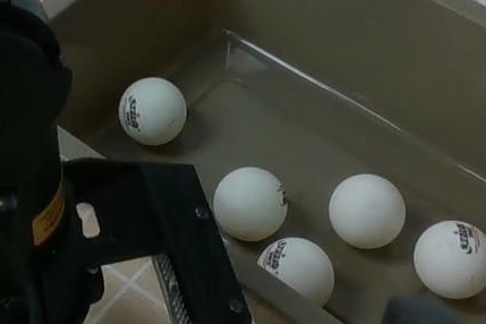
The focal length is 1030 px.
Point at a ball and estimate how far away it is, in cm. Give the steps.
Pixel: (452, 247)
Endpoints: (427, 286), (482, 232)
Apparent span = sqrt((482 - 427)**2 + (286 - 232)**2) = 77 px
Real span ~ 3.9 cm
Distance = focal length * real span / apparent span = 1030 * 3.9 / 77 = 52.2 cm
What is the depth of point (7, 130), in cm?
32.4
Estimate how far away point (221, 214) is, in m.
0.556
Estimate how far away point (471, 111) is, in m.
0.583
